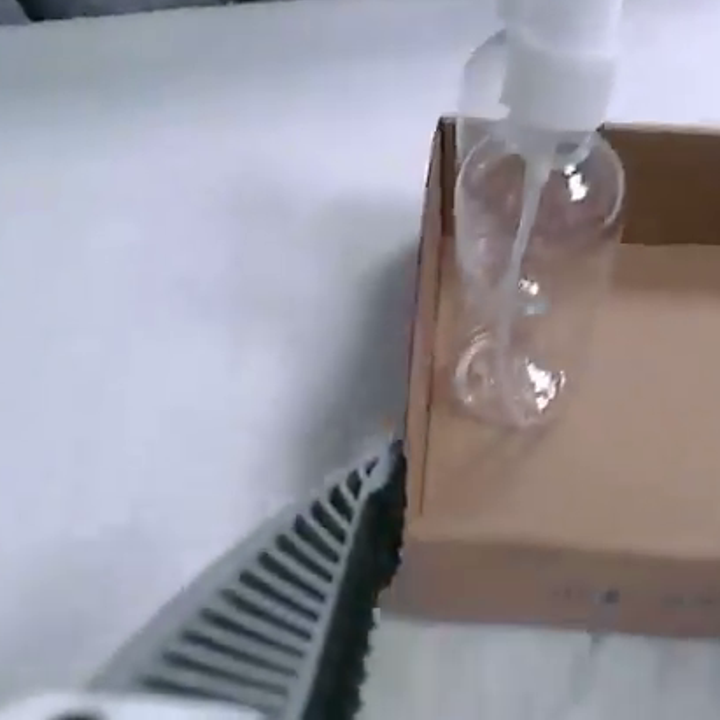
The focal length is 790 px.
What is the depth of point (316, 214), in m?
0.305
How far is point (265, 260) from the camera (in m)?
0.288
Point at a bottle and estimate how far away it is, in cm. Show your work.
Position in the image: (540, 184)
Endpoints: (464, 160), (623, 171)
Span in the image = sqrt((623 - 464)^2 + (171 - 160)^2) = 159 px
Actual span: about 4.2 cm
Depth = focal length * actual span / span in the image = 790 * 4.2 / 159 = 20.9 cm
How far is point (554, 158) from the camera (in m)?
0.189
